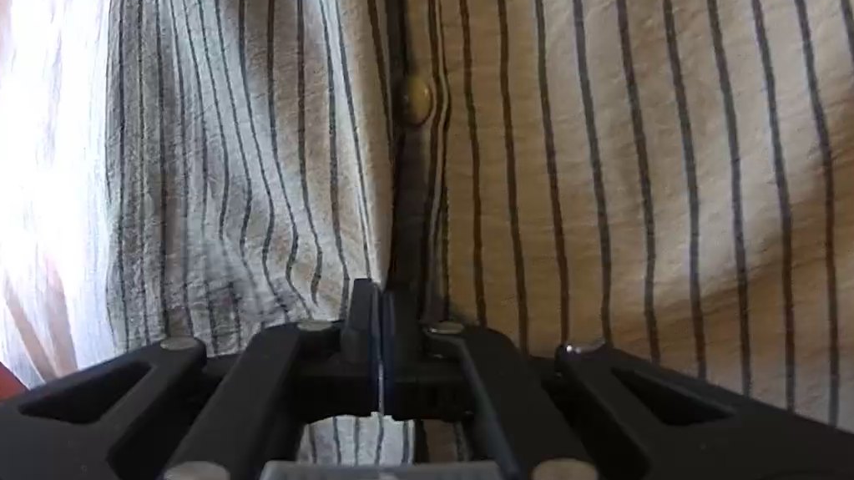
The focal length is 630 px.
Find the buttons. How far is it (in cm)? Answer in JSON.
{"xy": [417, 98], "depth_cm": 17.6}
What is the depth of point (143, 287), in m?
0.23
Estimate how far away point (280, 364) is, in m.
0.08
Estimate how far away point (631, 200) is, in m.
0.14
